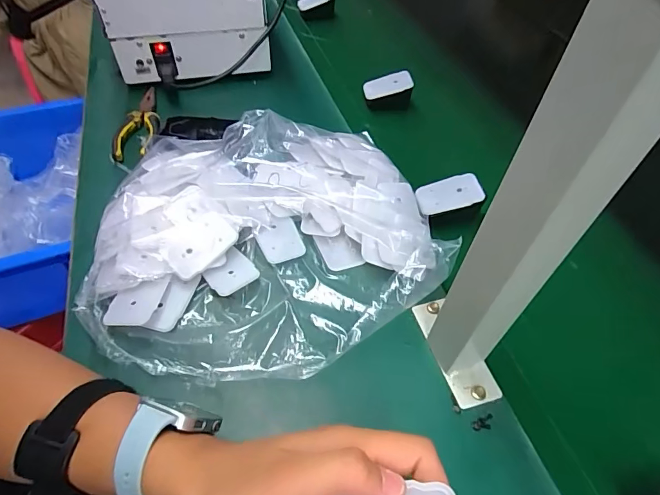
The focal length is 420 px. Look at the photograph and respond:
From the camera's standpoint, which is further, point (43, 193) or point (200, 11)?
point (43, 193)

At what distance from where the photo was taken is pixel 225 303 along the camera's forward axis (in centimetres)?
39.0

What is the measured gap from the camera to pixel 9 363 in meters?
0.301

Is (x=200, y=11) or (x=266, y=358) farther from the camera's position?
(x=200, y=11)

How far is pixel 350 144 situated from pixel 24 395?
0.383 metres

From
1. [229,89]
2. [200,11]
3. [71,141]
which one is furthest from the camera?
[71,141]

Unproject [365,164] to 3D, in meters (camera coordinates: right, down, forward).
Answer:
(0.039, -0.093, 0.464)

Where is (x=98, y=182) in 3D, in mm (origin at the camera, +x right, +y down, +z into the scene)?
(-268, -76, 482)

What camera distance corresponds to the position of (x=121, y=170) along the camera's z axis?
0.504m

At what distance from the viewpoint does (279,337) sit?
36.5 centimetres

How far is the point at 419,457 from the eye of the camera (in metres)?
0.212

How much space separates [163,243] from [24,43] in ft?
4.020

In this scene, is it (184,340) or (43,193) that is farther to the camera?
(43,193)

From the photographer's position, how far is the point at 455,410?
0.338m

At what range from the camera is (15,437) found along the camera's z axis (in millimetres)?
290

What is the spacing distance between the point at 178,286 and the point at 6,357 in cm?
13.5

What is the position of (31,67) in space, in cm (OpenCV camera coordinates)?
(-89.7, -54.0, 125.0)

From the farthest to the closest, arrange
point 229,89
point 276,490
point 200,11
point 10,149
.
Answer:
point 10,149 → point 229,89 → point 200,11 → point 276,490

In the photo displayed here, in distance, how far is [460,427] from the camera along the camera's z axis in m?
0.330

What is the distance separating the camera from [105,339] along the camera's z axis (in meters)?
0.350

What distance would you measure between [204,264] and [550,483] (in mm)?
336

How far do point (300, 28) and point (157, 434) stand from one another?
0.783 metres

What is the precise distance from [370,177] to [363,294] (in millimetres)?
139
